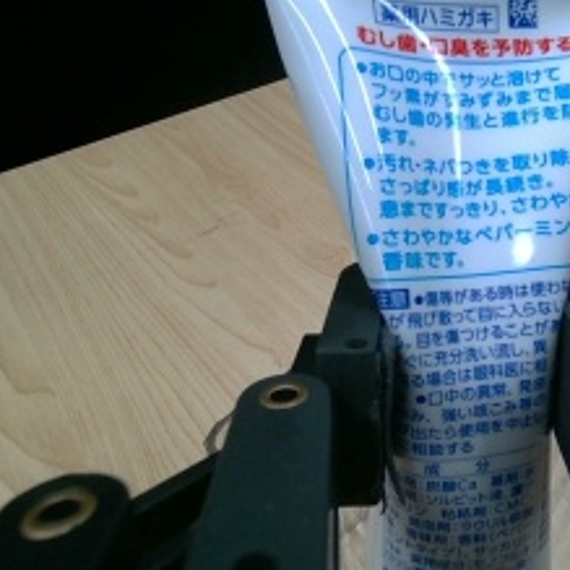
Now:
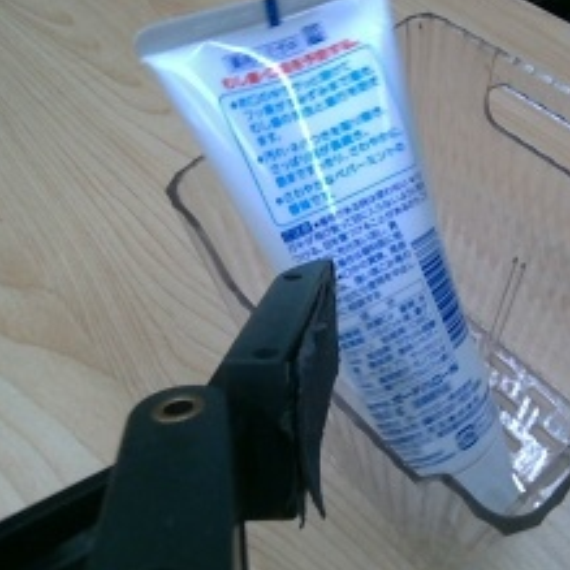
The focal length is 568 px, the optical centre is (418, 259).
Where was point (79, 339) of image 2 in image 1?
hidden
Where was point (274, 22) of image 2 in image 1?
moved
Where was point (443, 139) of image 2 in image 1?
hidden
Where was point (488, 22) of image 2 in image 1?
hidden
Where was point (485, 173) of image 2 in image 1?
hidden
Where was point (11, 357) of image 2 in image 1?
hidden
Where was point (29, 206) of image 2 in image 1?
[81, 381]
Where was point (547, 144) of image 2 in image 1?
hidden
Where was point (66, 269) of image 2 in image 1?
[108, 448]
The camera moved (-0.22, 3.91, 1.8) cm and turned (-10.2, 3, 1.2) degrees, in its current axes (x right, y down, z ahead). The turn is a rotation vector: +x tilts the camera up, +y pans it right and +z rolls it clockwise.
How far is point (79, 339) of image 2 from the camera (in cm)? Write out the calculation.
Match in image 1: hidden, so can't triangulate
Estimated depth ≈ 22.3 cm
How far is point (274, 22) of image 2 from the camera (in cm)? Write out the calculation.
Match in image 1: it moved, so can't triangulate
Estimated depth ≈ 12.6 cm
